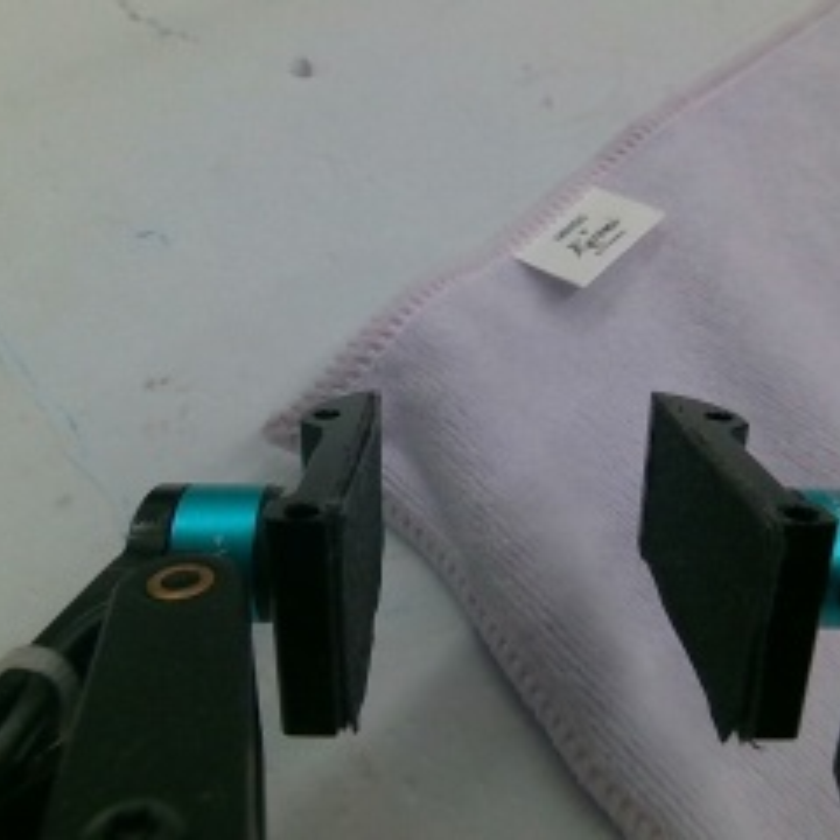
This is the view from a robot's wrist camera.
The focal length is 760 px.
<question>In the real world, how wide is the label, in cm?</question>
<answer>1.5 cm</answer>
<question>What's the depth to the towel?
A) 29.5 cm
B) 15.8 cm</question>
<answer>B</answer>
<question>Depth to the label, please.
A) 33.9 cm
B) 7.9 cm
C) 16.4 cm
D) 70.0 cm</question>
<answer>C</answer>
